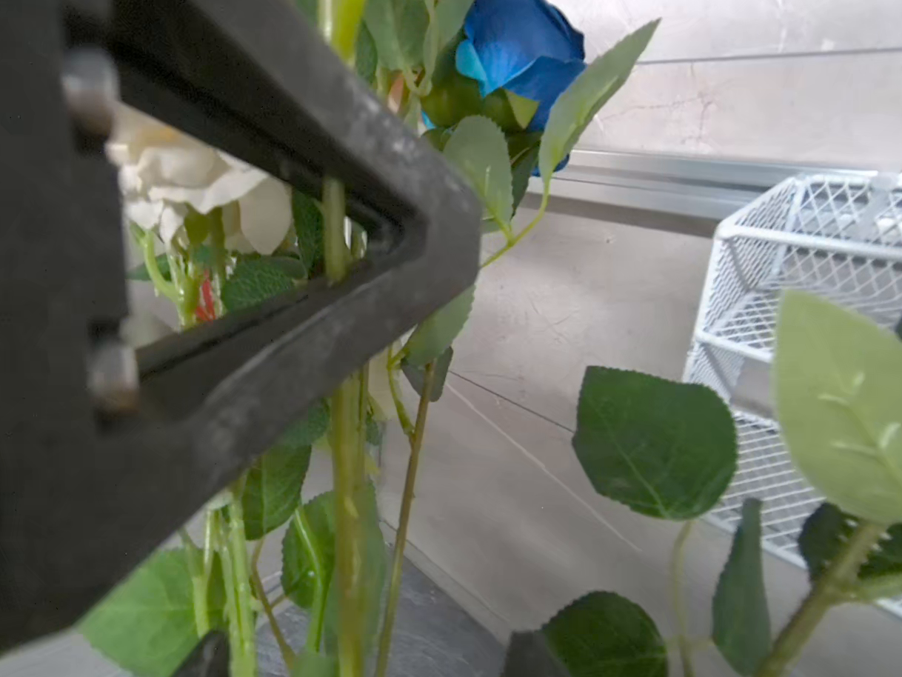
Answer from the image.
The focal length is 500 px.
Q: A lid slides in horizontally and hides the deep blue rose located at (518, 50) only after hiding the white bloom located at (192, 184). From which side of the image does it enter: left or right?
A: left
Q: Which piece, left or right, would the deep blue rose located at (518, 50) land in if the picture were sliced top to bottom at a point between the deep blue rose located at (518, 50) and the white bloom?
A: right
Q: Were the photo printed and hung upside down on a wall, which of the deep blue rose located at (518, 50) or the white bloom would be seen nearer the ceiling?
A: the white bloom
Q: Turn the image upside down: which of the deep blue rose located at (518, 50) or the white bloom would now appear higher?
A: the white bloom
